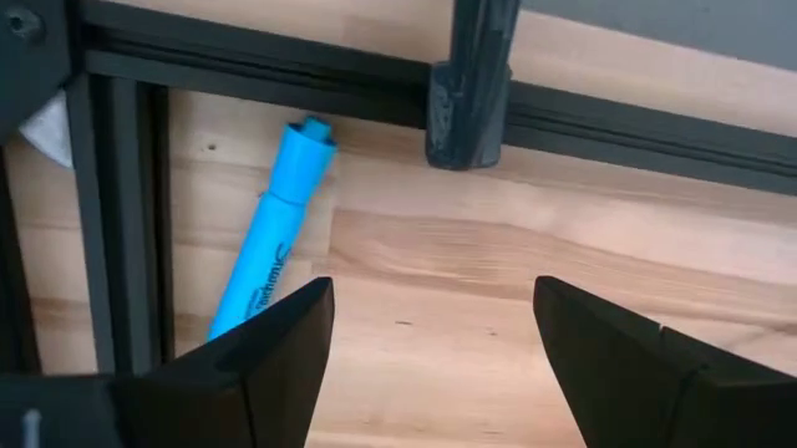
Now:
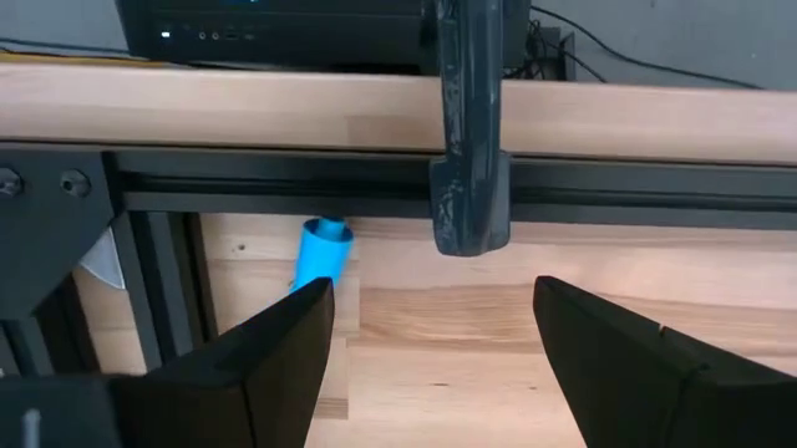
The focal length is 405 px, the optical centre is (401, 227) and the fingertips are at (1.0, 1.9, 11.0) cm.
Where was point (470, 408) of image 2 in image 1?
[429, 351]
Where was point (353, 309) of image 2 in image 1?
[324, 231]
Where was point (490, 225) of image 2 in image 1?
[482, 143]
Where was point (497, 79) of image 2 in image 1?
out of view
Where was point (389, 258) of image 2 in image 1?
[369, 178]
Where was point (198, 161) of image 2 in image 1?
[177, 26]
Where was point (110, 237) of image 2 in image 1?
[62, 102]
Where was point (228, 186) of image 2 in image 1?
[205, 61]
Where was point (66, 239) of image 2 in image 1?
[7, 93]
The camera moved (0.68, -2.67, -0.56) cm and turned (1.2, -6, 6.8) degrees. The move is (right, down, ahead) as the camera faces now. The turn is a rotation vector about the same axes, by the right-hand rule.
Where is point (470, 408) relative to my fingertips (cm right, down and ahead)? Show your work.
Same point in image 1: (429, 351)
Lens distortion: small
With the camera's turn undone = (429, 351) rotated by (-1.2, 6, -6.8) degrees = (488, 355)
Disparity in y = 355 - 408 = -53 px
Pixels from centre = 355 - 227 = 128 px
Depth = (focal length * move down - pixels from centre * move ahead) / disparity = (405 * (-2.67) - 128 * (-0.56)) / (-53) = (-1081.35 - (-71.68)) / (-53) = -1009.67 / (-53) = 19.1 cm
Right of the camera = (x - centre x) * depth / focal length = (470 - 401) * 19.1 / 405 = 3.3 cm
Down from the camera = (y - centre y) * depth / focal length = (408 - 227) * 19.1 / 405 = 8.5 cm
From the fingertips = (right, down, depth) - fingertips = (3.3, 8.5, 19.1) - (1.0, 1.9, 11.0) = (2.3, 6.6, 8.1) cm
Between the fingers? no
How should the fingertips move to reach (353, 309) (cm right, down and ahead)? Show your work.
Same point in image 1: (324, 231)
Lens distortion: small
With the camera's turn undone = (324, 231) rotated by (-1.2, 6, -6.8) degrees = (369, 246)
Disparity in y = 246 - 309 = -63 px
Pixels from centre = 246 - 227 = 19 px
Depth = (focal length * move down - pixels from centre * move ahead) / disparity = (405 * (-2.67) - 19 * (-0.56)) / (-63) = (-1081.35 - (-10.64)) / (-63) = -1070.71 / (-63) = 17.0 cm
Right of the camera = (x - centre x) * depth / focal length = (353 - 401) * 17.0 / 405 = -2.0 cm
Down from the camera = (y - centre y) * depth / focal length = (309 - 227) * 17.0 / 405 = 3.4 cm
From the fingertips = (right, down, depth) - fingertips = (-2.0, 3.4, 17.0) - (1.0, 1.9, 11.0) = (-3.0, 1.5, 6.0) cm
Between the fingers? no
